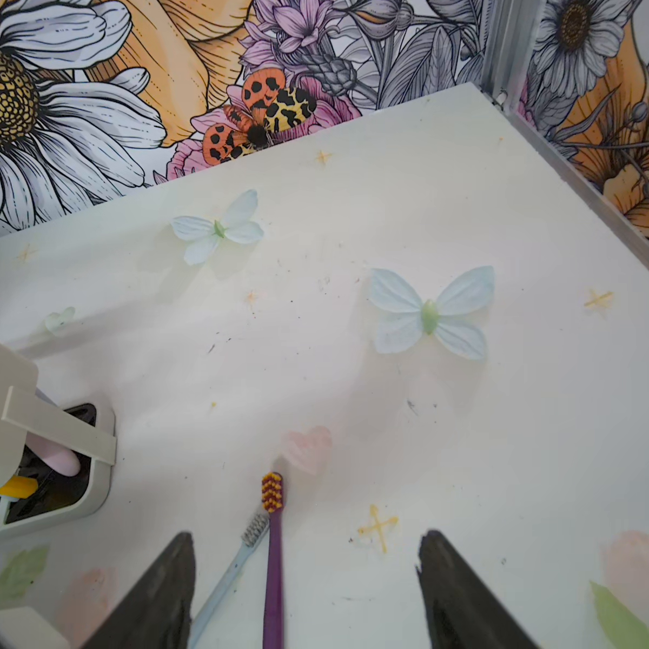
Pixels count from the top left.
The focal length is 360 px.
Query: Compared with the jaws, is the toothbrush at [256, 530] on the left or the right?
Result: left
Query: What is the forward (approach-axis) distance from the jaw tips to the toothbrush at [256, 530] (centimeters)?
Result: 10.3
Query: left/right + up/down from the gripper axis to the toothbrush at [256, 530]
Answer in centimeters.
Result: left 3.5; down 13.0
